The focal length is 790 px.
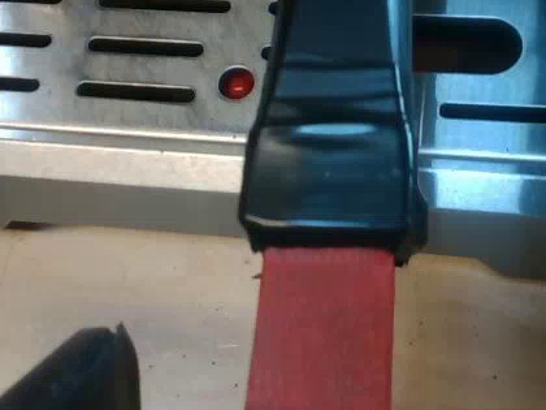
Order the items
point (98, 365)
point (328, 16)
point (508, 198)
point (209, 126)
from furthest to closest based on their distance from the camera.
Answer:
point (209, 126) → point (508, 198) → point (328, 16) → point (98, 365)

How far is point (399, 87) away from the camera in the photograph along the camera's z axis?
117 mm

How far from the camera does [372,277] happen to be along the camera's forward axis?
112mm

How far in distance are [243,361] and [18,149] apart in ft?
0.321

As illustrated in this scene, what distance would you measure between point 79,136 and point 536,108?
134mm

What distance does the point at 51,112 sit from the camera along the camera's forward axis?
9.69 inches

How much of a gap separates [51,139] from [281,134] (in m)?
0.144

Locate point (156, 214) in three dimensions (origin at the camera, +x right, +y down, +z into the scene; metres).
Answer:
(-0.036, 0.003, 0.251)

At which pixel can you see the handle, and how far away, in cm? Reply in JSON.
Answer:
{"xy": [329, 120], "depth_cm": 11.6}

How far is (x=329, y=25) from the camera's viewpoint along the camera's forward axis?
122 millimetres

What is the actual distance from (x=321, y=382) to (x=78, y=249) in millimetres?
198

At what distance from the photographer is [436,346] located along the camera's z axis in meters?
0.257

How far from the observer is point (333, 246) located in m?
0.114

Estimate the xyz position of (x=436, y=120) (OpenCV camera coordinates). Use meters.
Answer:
(0.046, -0.024, 0.223)

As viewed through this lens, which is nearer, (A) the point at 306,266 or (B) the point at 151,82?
(A) the point at 306,266

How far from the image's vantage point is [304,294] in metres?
0.113

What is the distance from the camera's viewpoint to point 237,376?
0.266 m

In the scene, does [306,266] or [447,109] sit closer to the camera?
[306,266]

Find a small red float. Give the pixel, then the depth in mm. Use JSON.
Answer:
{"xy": [237, 83], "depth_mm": 241}
